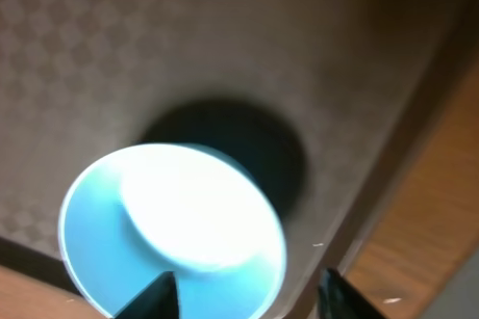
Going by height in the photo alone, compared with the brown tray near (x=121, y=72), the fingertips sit lower.
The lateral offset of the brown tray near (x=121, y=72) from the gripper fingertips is 7.1 cm to the left.
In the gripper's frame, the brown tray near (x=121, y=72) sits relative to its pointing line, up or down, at 4.4 cm up.
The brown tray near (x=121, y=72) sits 19.5 cm from the camera.
